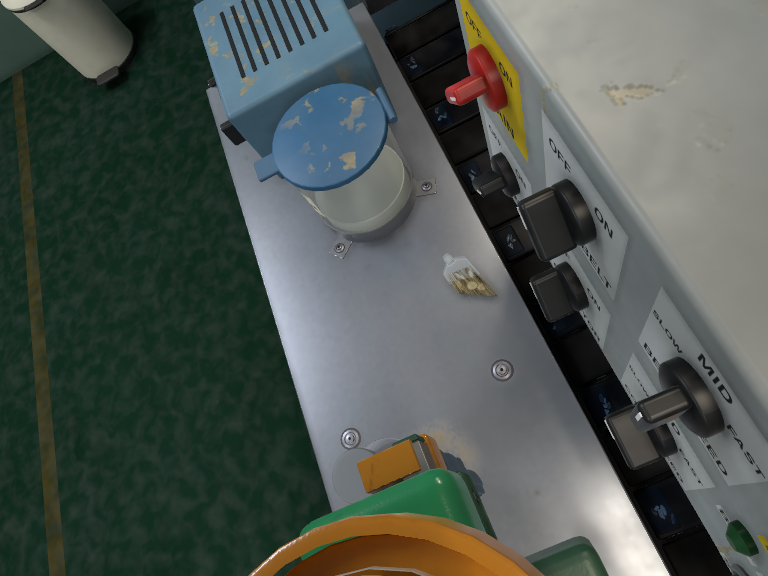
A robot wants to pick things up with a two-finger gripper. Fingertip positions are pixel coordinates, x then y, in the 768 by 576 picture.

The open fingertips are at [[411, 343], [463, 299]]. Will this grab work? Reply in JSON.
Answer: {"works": false, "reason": "misses"}

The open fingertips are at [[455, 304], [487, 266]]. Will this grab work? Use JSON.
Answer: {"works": true}

